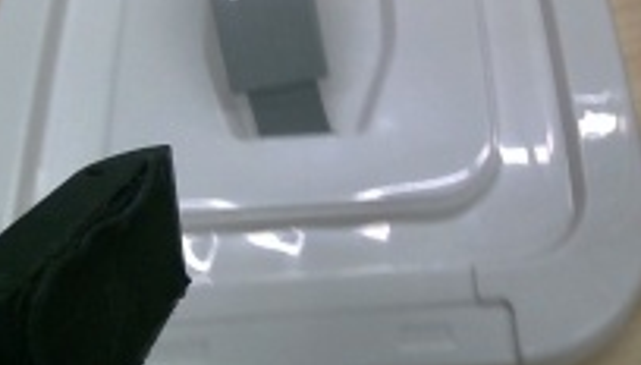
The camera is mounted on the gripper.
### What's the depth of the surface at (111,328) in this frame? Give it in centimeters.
Roughly 8.0 cm

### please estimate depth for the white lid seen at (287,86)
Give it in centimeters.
Roughly 17.4 cm

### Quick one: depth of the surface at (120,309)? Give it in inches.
Roughly 3.2 in

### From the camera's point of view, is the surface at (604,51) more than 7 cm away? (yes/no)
Yes

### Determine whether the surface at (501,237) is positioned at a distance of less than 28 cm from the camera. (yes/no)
Yes

